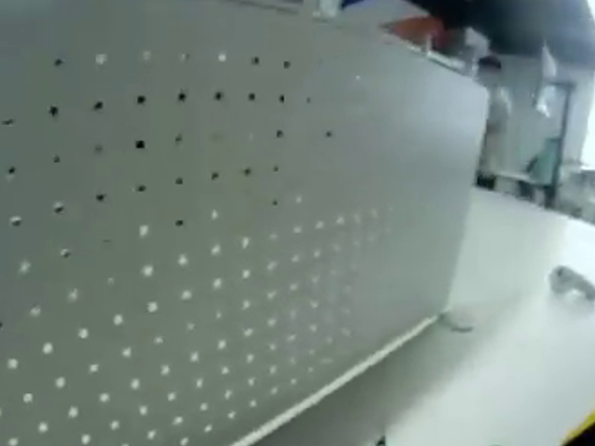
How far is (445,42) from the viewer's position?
14.307ft

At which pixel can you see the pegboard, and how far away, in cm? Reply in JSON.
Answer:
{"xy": [136, 233], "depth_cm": 22.2}

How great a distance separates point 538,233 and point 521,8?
155.16 inches

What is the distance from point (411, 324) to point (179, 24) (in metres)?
0.475

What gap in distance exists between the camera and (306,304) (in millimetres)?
347

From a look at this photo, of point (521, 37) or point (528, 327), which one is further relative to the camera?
point (521, 37)

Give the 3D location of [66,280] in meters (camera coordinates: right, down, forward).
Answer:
(-0.136, 0.024, 0.194)

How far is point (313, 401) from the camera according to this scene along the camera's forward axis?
0.391 m

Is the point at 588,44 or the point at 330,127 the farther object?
the point at 588,44

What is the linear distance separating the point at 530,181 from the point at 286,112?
210.0 centimetres

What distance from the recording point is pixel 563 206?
2.953 meters

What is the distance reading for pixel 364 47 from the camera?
30.8 cm

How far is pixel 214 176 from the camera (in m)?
0.253

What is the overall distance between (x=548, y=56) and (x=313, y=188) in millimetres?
2087

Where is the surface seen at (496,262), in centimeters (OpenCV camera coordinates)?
(48.0, 8.2, 84.4)

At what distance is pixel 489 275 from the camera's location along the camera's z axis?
2.513 feet

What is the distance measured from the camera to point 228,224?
0.269 m
